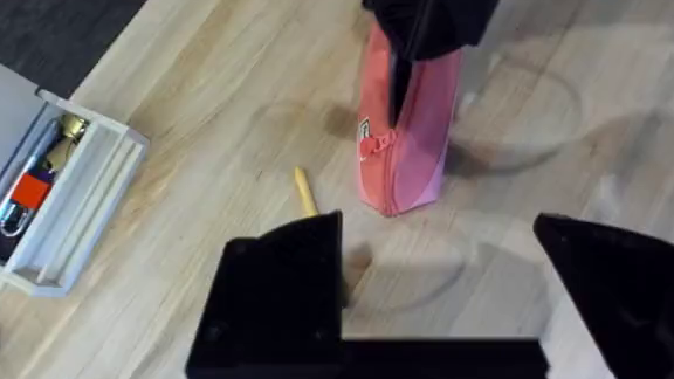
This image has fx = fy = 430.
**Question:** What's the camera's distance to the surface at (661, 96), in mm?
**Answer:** 397 millimeters

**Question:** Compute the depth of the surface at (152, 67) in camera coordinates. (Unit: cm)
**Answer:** 50.3 centimeters

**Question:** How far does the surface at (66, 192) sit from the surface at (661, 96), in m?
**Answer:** 0.592 meters

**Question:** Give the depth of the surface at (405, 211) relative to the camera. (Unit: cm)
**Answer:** 40.6 centimeters

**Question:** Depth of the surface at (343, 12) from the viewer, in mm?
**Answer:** 479 millimeters

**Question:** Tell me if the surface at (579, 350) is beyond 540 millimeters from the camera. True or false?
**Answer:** false

